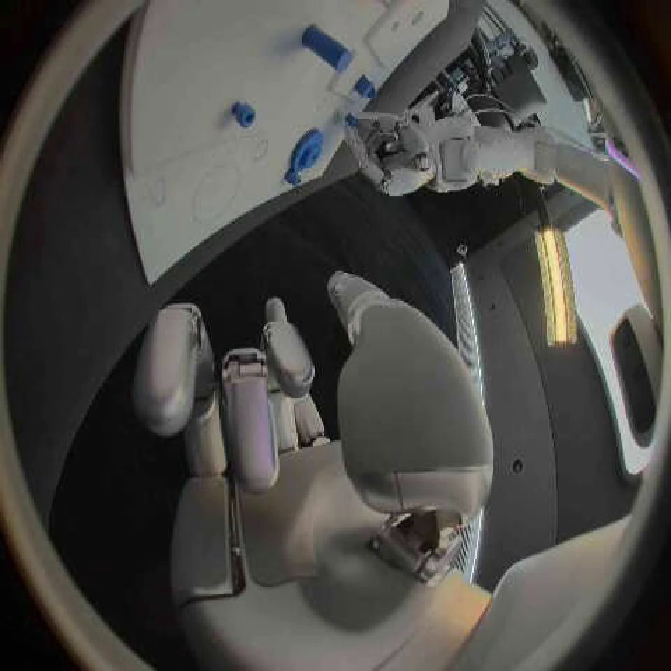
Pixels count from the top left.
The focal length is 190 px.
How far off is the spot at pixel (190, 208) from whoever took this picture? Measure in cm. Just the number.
13.5

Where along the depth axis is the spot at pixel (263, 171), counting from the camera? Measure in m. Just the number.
0.197

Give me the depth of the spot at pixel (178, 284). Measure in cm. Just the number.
20.8

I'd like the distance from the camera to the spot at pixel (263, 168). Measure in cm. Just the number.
19.2

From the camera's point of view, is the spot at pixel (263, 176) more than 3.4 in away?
yes

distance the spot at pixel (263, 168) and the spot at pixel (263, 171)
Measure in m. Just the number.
0.006

